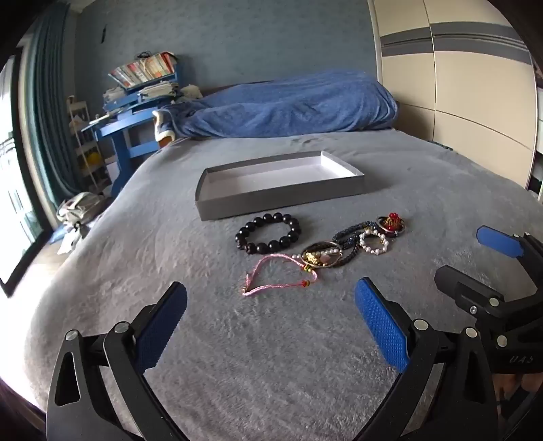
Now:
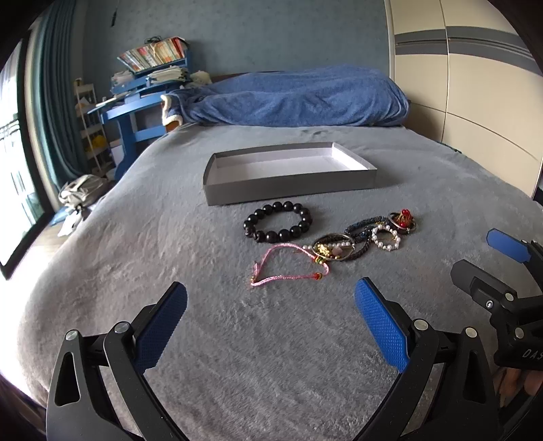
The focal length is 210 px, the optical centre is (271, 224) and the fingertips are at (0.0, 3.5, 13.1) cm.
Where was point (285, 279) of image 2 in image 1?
[274, 288]
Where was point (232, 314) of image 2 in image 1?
[226, 322]
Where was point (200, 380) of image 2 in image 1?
[198, 384]
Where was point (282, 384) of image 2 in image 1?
[274, 385]
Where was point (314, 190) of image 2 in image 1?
[304, 200]
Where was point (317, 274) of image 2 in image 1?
[305, 282]
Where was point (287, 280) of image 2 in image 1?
[277, 288]
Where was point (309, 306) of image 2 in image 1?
[299, 312]
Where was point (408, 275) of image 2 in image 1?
[396, 277]
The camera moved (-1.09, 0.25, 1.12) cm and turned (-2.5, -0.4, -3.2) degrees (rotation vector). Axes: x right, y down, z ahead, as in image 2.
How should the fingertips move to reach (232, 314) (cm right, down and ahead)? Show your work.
In image 1: (226, 322)
Lens distortion: small
With the camera's turn undone = (226, 322) rotated by (2.5, 0.4, 3.2) degrees = (223, 308)
Parallax in x = 223 - 232 = -9 px, too small to triangulate
Depth by eye ≈ 16.5 cm
Right of the camera ≈ -3.4 cm
Down from the camera ≈ 7.7 cm
From the fingertips = (right, down, depth) - fingertips = (-3.4, 7.7, 16.5) - (0.0, 3.5, 13.1) = (-3.4, 4.2, 3.4) cm
Would the fingertips close on that exact spot? no
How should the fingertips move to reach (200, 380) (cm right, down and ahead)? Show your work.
In image 1: (198, 384)
Lens distortion: too large to triangulate
Depth by eye ≈ 11.3 cm
Right of the camera ≈ -5.1 cm
Down from the camera ≈ 11.2 cm
From the fingertips = (right, down, depth) - fingertips = (-5.1, 11.2, 11.3) - (0.0, 3.5, 13.1) = (-5.1, 7.7, -1.8) cm
Would the fingertips close on that exact spot? no
